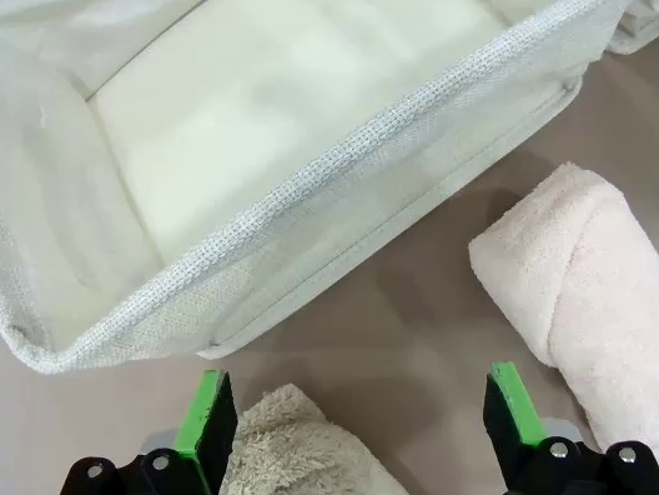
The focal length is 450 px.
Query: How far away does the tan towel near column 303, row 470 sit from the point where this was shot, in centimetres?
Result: about 22.0 centimetres
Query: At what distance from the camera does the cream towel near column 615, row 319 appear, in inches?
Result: about 6.3 inches
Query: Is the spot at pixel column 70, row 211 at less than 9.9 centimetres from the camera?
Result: nope
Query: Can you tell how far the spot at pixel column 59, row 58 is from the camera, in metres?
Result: about 0.236 metres
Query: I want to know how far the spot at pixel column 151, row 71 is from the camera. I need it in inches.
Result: about 10.8 inches
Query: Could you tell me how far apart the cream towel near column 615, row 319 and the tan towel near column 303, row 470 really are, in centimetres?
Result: about 17.0 centimetres
